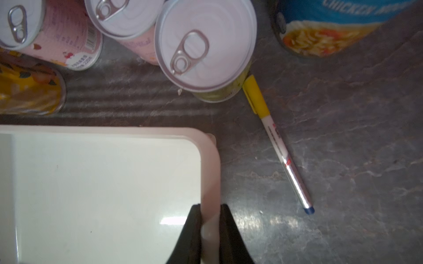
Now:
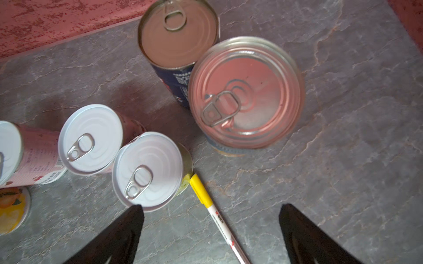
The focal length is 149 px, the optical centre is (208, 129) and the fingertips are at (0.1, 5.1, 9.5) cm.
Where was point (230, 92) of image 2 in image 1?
out of view
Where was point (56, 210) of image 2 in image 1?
[92, 100]
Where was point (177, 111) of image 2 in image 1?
out of view
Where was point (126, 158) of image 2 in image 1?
[173, 17]
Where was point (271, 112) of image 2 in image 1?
out of view
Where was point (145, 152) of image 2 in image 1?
[200, 9]
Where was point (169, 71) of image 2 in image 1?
out of view
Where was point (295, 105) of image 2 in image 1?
out of view
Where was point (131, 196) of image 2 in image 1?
[178, 71]
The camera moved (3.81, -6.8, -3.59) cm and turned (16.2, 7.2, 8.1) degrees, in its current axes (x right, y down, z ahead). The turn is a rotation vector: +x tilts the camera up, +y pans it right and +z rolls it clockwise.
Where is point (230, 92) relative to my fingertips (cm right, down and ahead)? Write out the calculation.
Match in image 1: out of view, so can't triangulate
Estimated depth: about 11.4 cm
Right of the camera: about 1.7 cm
Down from the camera: about -2.6 cm
From the fingertips = (right, down, depth) - fingertips = (1.7, -2.6, 11.4) - (0.1, 5.1, 9.5) = (1.6, -7.7, 1.9) cm
Between the fingers? no
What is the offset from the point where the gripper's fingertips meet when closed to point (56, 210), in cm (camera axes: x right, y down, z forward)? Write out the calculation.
Match in image 1: (92, 100)
Lens distortion: small, but non-square pixels can throw off triangulation
Estimated depth: about 21.3 cm
Right of the camera: about -21.9 cm
Down from the camera: about 11.0 cm
From the fingertips = (right, down, depth) - fingertips = (-21.9, 11.0, 21.3) - (0.1, 5.1, 9.5) = (-22.0, 5.9, 11.8) cm
Between the fingers? no
